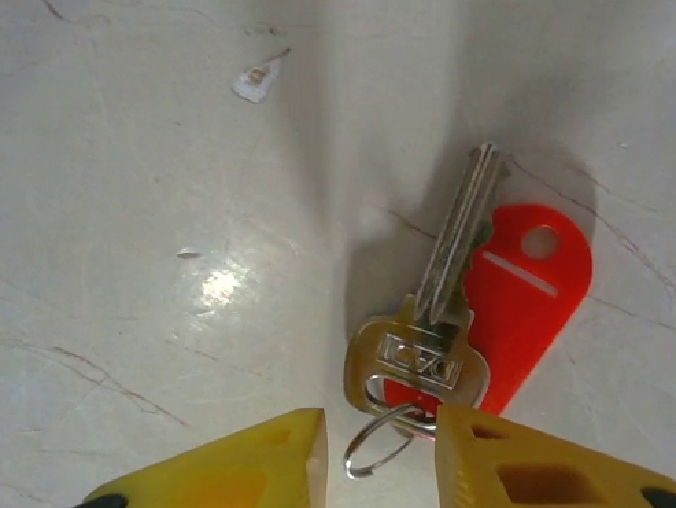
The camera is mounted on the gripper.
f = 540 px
How far does the camera sit from the spot at pixel (542, 58)?
8.1 cm
Need depth of the red tag at (528, 287) from the camera.
8.9 cm
Is it more than 17 cm from the camera to the tiny pale scrap at (257, 81)?
nope
How far is the keys at (449, 273) from me, looking through this camera?
9.1 cm
distance from camera to the spot at pixel (351, 88)?
8.9 cm
distance camera the spot at pixel (346, 143)
9.1 cm
